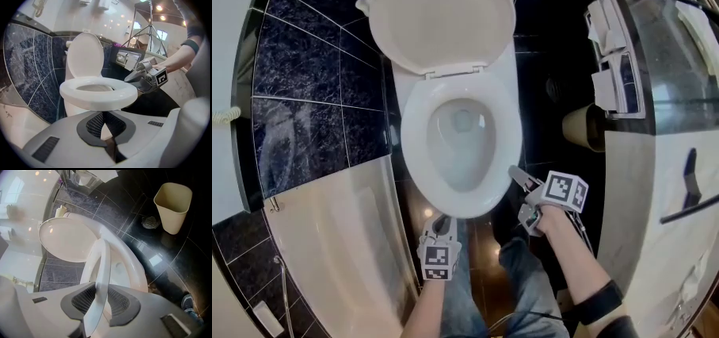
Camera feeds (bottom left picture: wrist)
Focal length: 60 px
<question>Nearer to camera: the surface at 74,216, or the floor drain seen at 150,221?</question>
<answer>The surface at 74,216</answer>
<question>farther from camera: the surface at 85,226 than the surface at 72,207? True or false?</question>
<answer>False</answer>
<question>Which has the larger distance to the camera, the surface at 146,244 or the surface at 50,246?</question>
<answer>The surface at 146,244</answer>
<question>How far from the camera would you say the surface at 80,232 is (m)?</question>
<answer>About 0.351 m</answer>
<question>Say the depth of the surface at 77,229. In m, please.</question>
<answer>About 0.337 m</answer>
